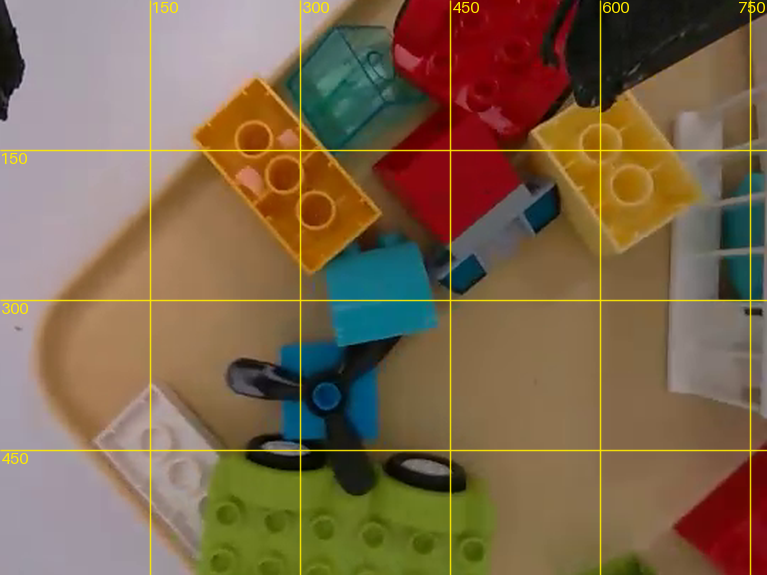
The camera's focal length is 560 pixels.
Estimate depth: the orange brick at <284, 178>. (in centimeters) about 18.9 centimetres
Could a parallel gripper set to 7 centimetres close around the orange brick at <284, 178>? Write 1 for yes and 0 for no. 1
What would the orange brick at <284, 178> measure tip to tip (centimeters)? about 6.4 centimetres
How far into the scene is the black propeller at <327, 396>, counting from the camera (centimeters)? about 17.9 centimetres
